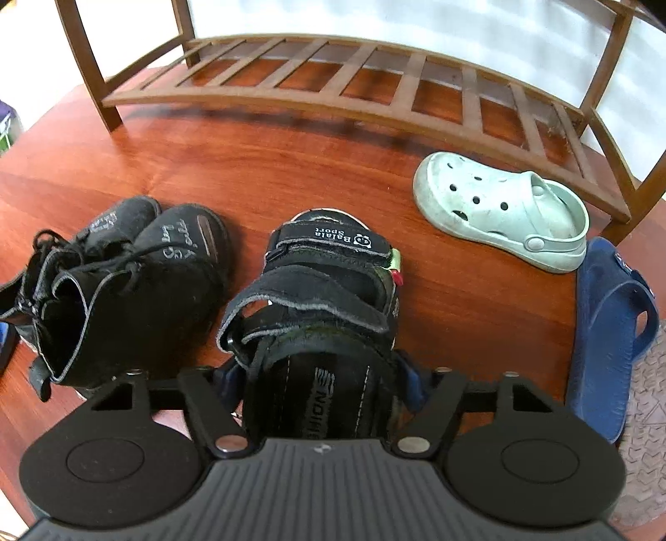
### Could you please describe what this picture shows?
A black gripper is at a dark shoe on a reddish-brown wooden floor, with other shoes, a pale green clog, a blue slip-on and a slatted wooden rack around it.

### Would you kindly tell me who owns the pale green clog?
I can't tell from the photo.

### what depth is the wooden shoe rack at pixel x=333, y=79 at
279 mm.

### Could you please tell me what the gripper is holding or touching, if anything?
It appears to have a black shoe with straps between its fingers.

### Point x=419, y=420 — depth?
64 mm.

